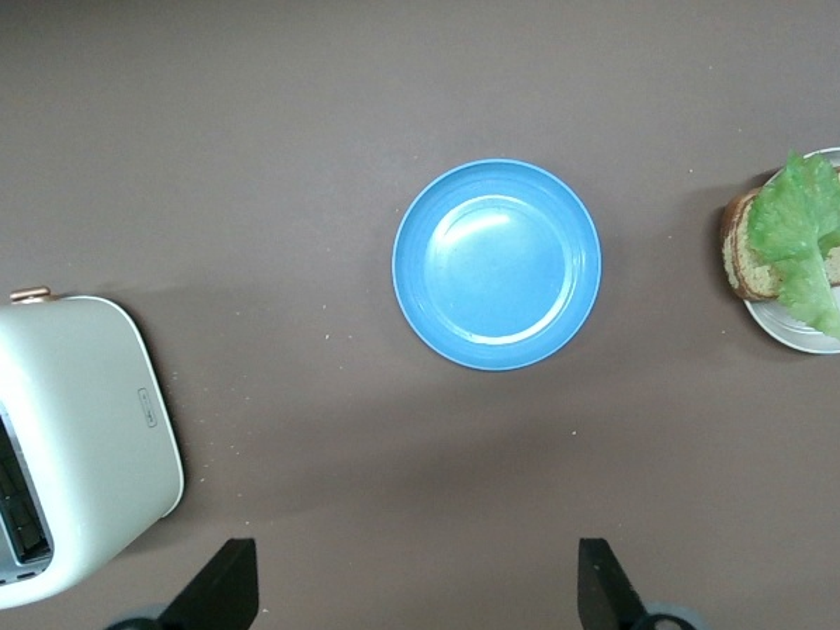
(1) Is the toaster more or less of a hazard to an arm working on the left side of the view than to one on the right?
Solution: more
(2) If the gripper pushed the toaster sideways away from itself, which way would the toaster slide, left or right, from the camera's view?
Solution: left
